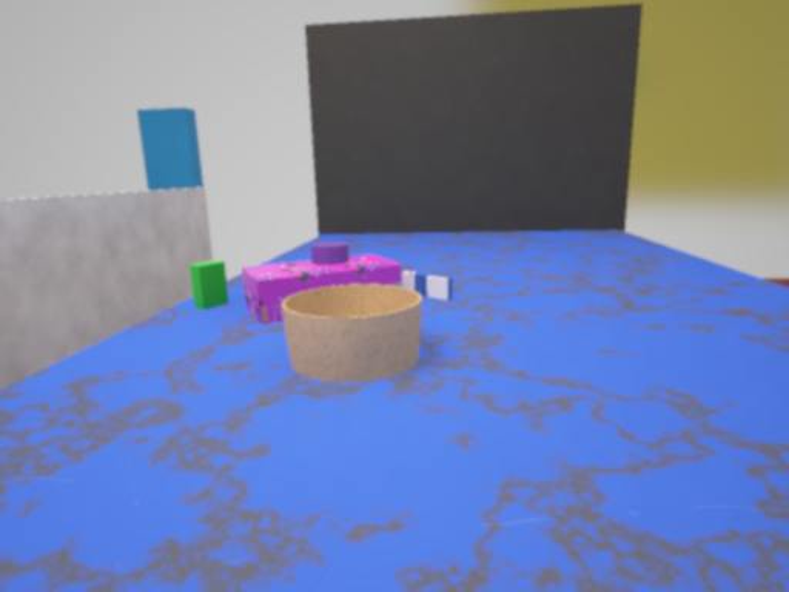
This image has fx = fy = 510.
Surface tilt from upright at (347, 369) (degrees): 6°
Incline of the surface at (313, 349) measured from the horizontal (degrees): 86°
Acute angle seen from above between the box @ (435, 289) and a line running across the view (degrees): 42°
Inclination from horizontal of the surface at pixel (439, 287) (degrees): 90°
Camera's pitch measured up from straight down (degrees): 77°
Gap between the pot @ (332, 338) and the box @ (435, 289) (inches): 6.1 in
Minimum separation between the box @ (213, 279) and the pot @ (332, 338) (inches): 8.0 in
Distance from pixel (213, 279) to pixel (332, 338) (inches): 11.8 in
